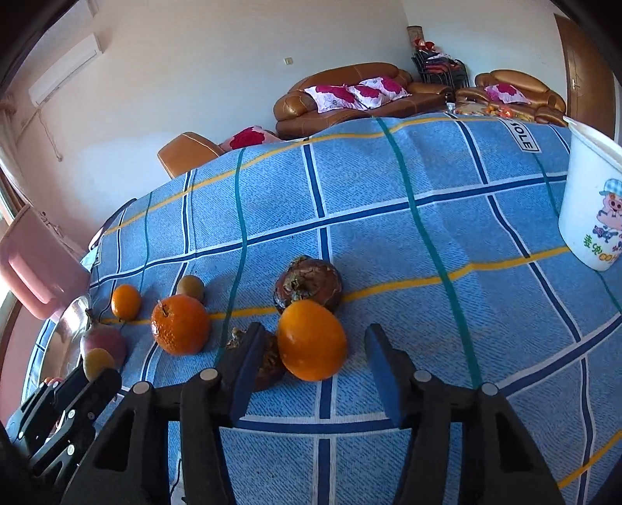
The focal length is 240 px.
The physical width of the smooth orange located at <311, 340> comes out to 3.3 cm.
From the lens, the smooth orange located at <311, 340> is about 10.7 cm away.
